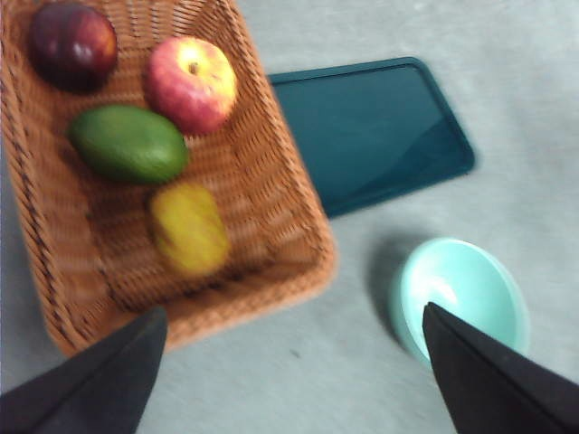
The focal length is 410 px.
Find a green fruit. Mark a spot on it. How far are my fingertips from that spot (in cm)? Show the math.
Where the fingertips would meet: pixel (299, 316), depth ≈ 12.3 cm
Green fruit: pixel (129, 144), depth ≈ 29.4 cm
Ahead = object depth − fingertip depth = 29.4 − 12.3 = 17.1 cm
Right of the fingertips ≈ -12.0 cm
Down from the fingertips ≈ -8.2 cm
Straight-line distance = √(ahead² + right² + down²) = √(17.1² + (-12.0)² + (-8.2)²) = 22.4 cm
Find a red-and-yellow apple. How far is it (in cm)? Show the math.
Pixel: (192, 83)
Edge pixels: (165, 115), (219, 49)
Apparent size = √((219 − 165)² + (115 − 49)²) = 85 px
True size ≈ 6.8 cm
Distance = focal length × true size ÷ apparent size = 410 × 6.8 ÷ 85 = 32.8 cm
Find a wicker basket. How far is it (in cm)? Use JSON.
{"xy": [298, 208], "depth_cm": 32.7}
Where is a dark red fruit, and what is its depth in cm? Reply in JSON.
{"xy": [73, 46], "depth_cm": 30.2}
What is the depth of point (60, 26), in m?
0.300
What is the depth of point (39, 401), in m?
0.075
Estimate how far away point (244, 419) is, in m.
0.311
